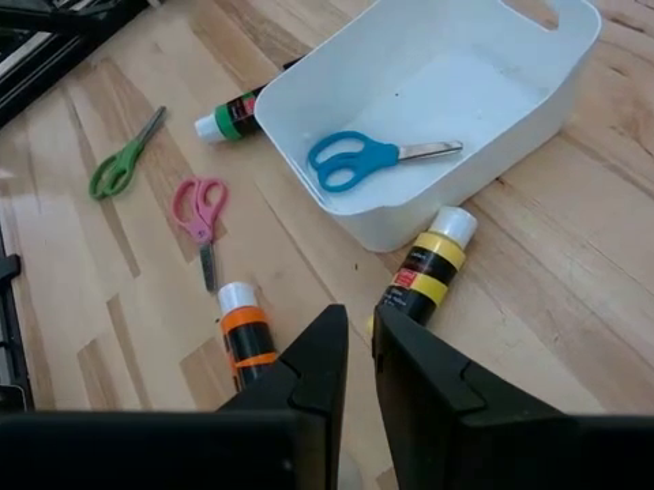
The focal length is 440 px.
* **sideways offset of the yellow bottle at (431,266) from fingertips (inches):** right: 2
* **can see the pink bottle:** No.
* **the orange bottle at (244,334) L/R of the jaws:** left
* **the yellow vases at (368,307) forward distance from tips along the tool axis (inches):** Not in this picture.
